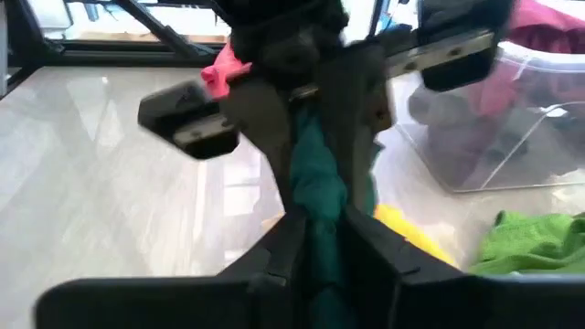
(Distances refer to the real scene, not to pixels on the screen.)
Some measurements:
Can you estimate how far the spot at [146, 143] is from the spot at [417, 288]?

36.3 cm

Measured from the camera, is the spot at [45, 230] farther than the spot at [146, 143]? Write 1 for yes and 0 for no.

0

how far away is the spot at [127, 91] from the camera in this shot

45.3 cm

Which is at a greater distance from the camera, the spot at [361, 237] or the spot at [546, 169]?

the spot at [546, 169]

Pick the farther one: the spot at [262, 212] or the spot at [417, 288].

the spot at [262, 212]

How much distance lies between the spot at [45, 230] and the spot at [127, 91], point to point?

26.9 cm

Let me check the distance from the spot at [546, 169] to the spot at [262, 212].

30.6 cm

